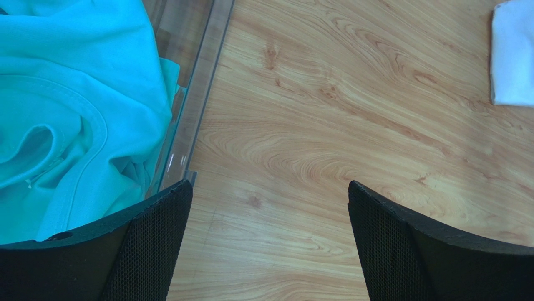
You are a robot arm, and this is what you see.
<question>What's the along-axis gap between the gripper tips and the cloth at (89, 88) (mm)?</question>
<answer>82 mm</answer>
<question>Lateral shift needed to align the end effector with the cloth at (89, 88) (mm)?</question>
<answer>Left: 134 mm</answer>
